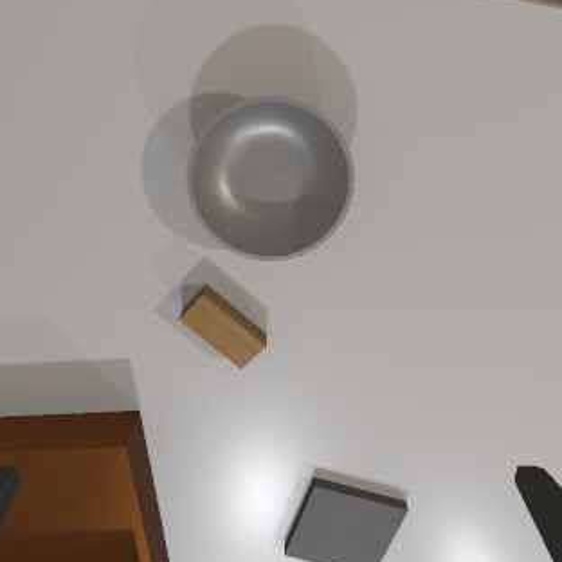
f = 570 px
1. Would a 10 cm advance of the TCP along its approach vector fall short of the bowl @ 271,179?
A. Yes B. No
A.
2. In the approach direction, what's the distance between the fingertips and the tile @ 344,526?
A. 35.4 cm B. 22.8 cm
B.
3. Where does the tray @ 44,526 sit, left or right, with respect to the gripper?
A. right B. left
B.
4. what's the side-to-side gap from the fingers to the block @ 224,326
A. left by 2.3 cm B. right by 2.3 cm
A.
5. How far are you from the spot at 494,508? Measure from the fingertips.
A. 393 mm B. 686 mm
A.
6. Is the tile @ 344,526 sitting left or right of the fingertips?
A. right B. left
A.
